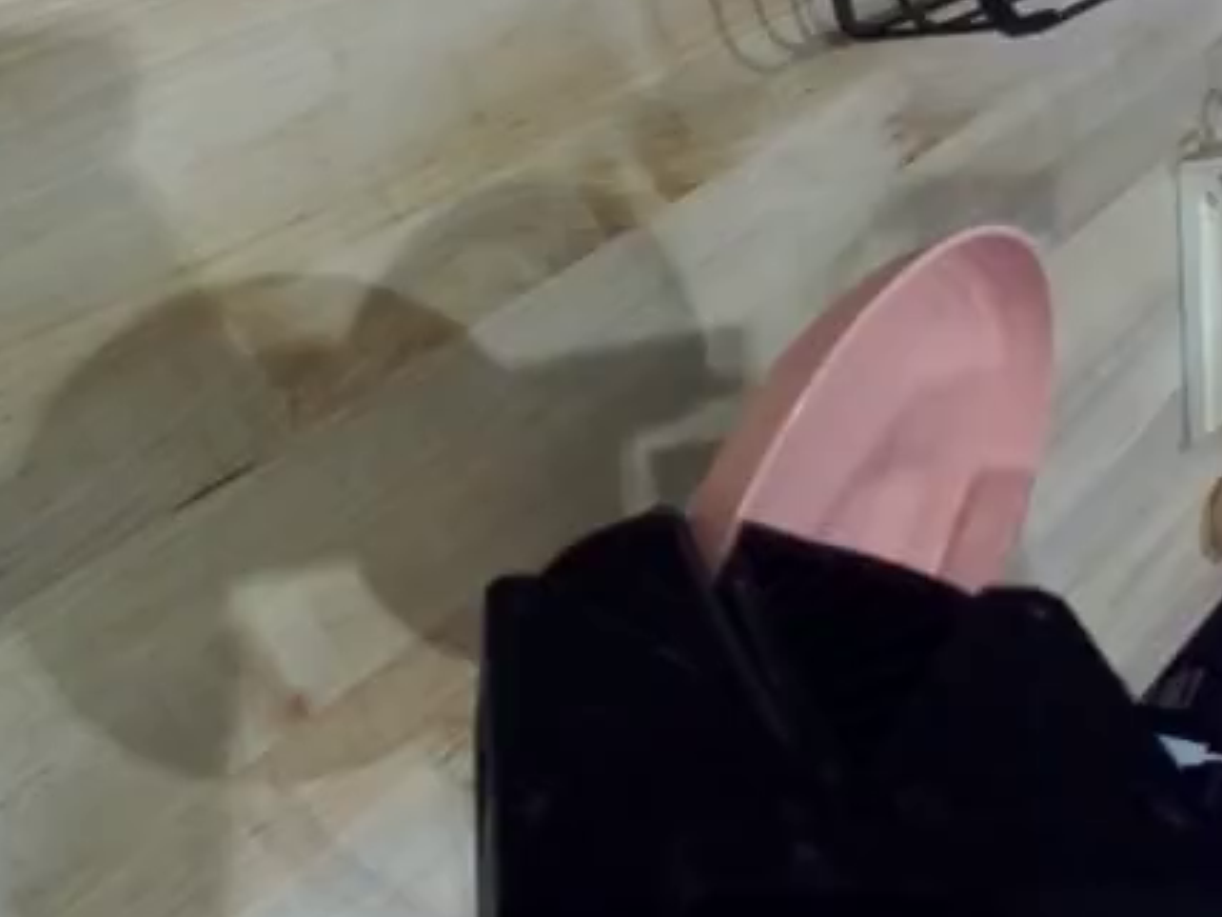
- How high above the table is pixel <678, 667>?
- 24.7 cm.
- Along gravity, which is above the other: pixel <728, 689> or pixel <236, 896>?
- Pixel <728, 689>.
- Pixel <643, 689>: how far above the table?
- 24.7 cm.
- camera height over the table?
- 32.9 cm.
